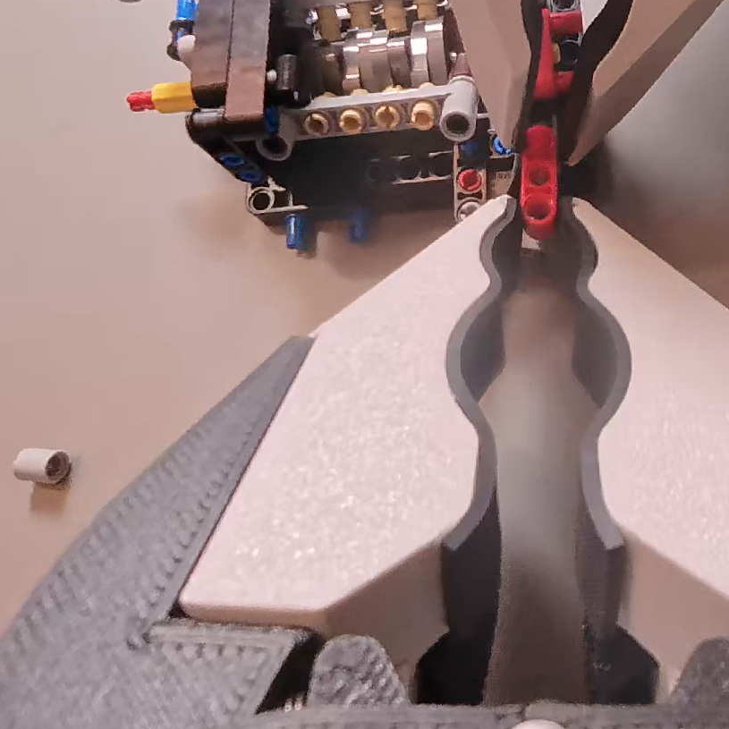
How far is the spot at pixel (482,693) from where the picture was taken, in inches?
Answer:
Approximately 6.0 in.
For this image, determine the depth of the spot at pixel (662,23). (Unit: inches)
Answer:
Roughly 4.3 in from the viewpoint.
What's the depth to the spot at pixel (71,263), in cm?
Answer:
21.1 cm from the camera.
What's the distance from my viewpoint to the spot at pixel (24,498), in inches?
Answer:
The camera is 7.8 in from the spot at pixel (24,498).
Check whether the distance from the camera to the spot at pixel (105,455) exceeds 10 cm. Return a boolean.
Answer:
true
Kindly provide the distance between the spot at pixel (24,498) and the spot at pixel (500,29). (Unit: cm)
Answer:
Looks like 15.3 cm.
